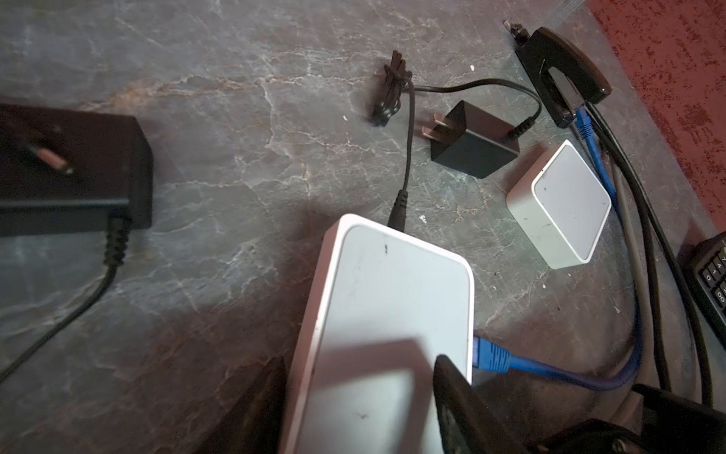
- Based on the image, should the gripper go left or right to approach the black power adapter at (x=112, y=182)?
= left
- With respect to the picture, does the stapler head down or up to reach the black power adapter?
= down
- would the stapler travel farther from the camera or closer to it on its way to the black power adapter?
= closer
- Which lateral direction should the stapler be displaced in so that it is horizontally centred in the frame, the camera remaining stationary?
= left
